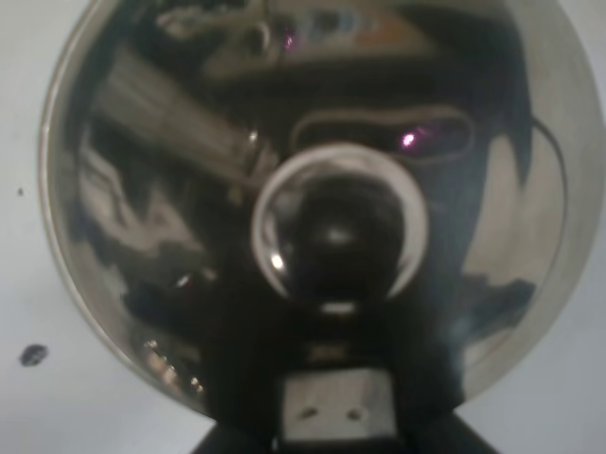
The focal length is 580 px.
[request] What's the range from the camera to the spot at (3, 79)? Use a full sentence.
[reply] From the lens, the spot at (3, 79) is about 173mm away.
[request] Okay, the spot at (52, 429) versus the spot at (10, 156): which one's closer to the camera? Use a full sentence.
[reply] From the camera's viewpoint, the closer of the spot at (52, 429) and the spot at (10, 156) is the spot at (10, 156).
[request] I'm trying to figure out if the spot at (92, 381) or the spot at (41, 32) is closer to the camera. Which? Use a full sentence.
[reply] Looking at the spot at (92, 381) and the spot at (41, 32), what sits nearer the lens is the spot at (41, 32).
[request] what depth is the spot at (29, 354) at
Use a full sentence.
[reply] The z-distance from the camera to the spot at (29, 354) is 240mm.
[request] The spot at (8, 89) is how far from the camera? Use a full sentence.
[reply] The distance from the camera to the spot at (8, 89) comes out to 176mm.
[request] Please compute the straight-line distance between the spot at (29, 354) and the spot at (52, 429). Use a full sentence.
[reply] Taking depth into account, the spot at (29, 354) and the spot at (52, 429) are 54mm apart.
